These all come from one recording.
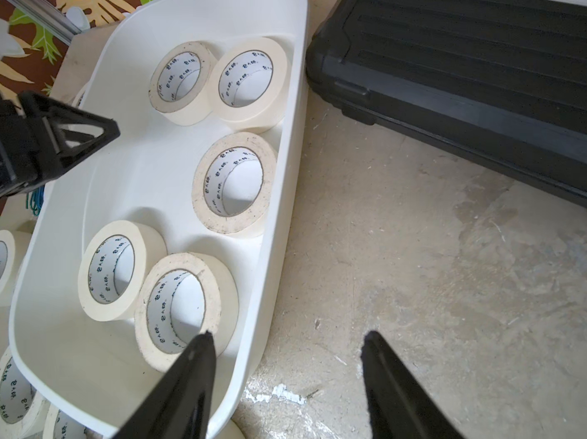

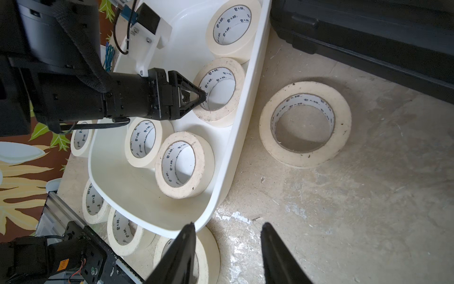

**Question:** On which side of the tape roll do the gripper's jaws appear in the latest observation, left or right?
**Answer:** left

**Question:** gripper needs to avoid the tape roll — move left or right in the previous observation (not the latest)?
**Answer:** right

